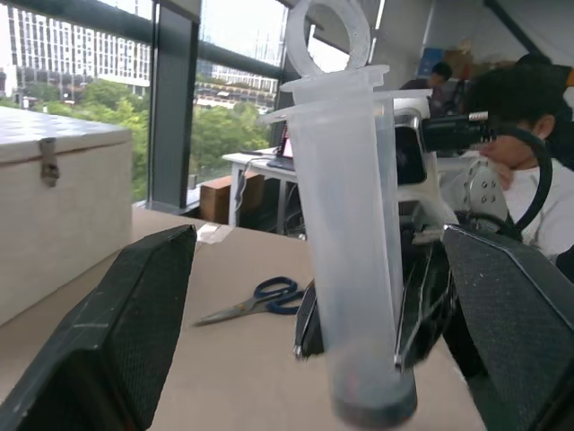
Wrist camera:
**Question:** For this photo, is pixel 35,215 or pixel 122,194 closer to the camera?
**Answer:** Pixel 35,215.

**Question:** Pixel 35,229 or pixel 121,407: which one is nearer the camera?
**Answer:** Pixel 121,407.

**Question:** Does the camera see pixel 203,250 from a shorter distance than pixel 221,315? True or false?
**Answer:** False.

**Question:** What distance separates pixel 131,167 from the camera?
**Answer:** 0.535 m.

**Question:** How far would I have to move to get from pixel 35,215 to pixel 121,407 in a straight line?
**Answer:** 0.410 m.

**Question:** Determine the distance from pixel 221,315 to pixel 122,194.
**Answer:** 0.253 m.

